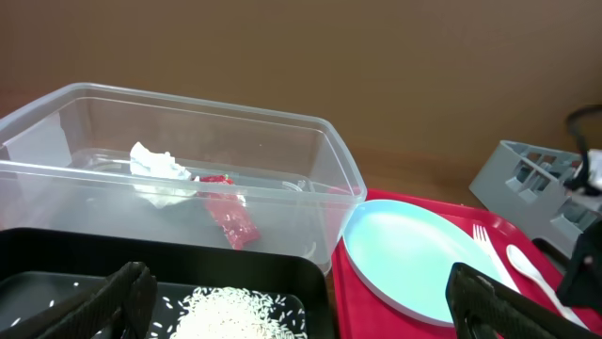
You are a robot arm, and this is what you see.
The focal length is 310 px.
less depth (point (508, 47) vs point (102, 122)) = point (102, 122)
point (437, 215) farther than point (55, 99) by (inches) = 5
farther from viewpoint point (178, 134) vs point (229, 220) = point (178, 134)
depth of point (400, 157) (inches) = 25
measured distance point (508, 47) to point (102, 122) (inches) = 27
